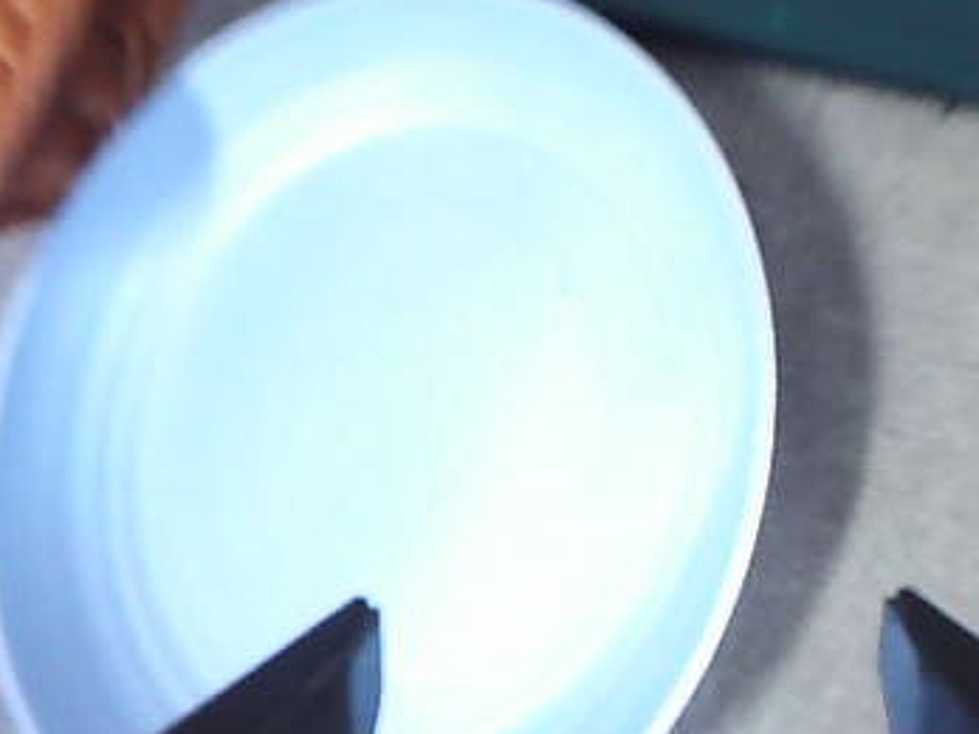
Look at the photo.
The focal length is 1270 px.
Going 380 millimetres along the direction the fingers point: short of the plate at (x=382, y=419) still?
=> no
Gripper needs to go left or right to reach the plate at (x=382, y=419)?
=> left
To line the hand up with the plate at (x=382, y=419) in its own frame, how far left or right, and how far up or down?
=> left by 57 millimetres; down by 53 millimetres
